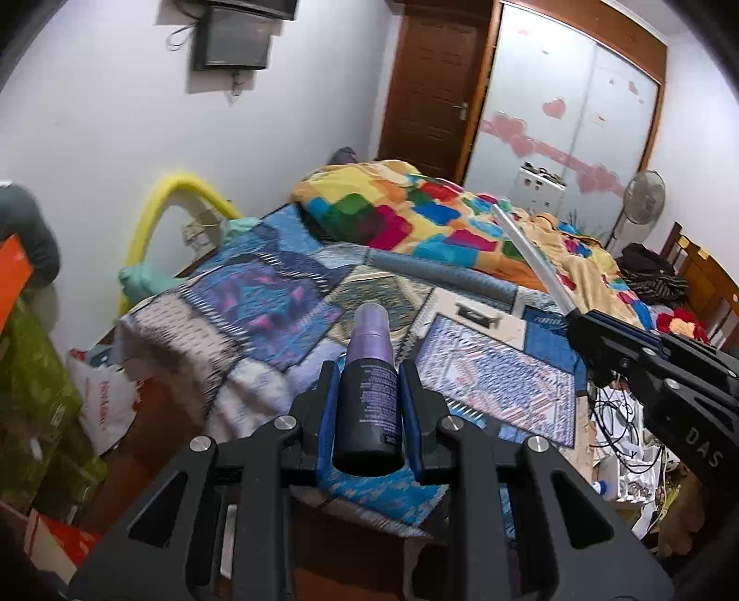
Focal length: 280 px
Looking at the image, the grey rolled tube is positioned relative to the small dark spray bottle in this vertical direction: up.
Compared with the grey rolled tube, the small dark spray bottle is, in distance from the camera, closer.
